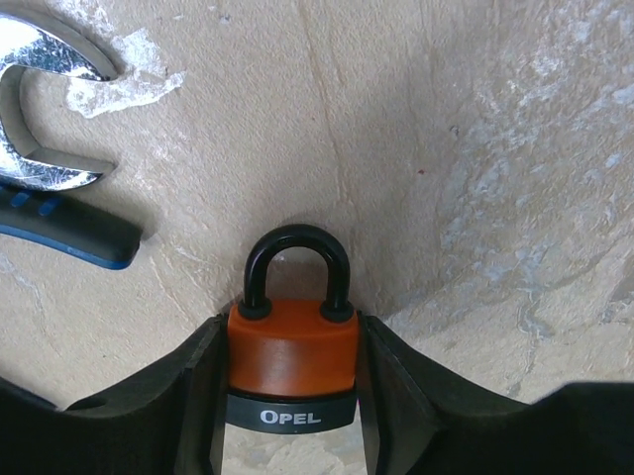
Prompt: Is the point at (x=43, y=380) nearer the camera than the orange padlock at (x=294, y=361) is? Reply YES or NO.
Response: NO

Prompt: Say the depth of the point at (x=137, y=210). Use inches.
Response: ~5 in

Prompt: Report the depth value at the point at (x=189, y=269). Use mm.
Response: ~142 mm

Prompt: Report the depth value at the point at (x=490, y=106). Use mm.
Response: ~115 mm

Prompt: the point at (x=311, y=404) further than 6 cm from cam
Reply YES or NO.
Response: YES

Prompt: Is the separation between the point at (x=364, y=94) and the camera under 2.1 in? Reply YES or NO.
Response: NO

